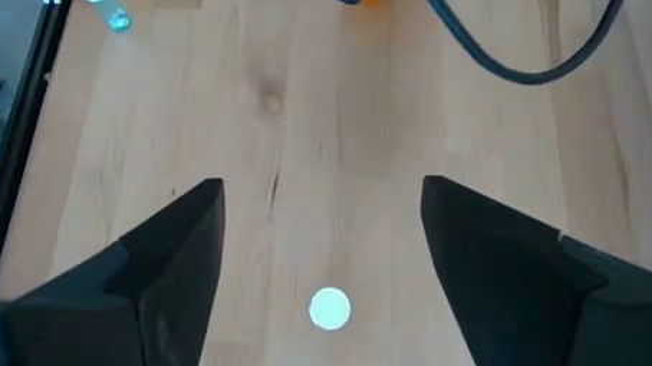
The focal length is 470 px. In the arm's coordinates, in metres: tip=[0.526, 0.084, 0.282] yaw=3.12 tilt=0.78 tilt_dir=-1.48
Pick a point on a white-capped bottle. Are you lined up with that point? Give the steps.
White-capped bottle: pixel (329, 310)
Where the gripper would land, going straight down: (338, 284)
Offset right in the picture ≈ -0.006 m
Offset up in the picture ≈ -0.020 m
Picture right, in the arm's axes = (cos(yaw), sin(yaw)) = (cos(3.12), sin(3.12)) = (-1.000, 0.022)
Picture up, in the arm's axes = (-sin(yaw), cos(yaw)) = (-0.022, -1.000)
Move = offset right * picture right + offset up * picture up = -0.006 * (-1.000, 0.022) + (-0.020) * (-0.022, -1.000) = (0.006, 0.020) m
Goal = tip + move = (0.526, 0.084) + (0.006, 0.020) = (0.532, 0.104) m
Distance to move = sqrt(0.006^2 + 0.020^2) = 0.021 m
Lined up (within 0.02 m)? 0.021 >= 0.02, so no
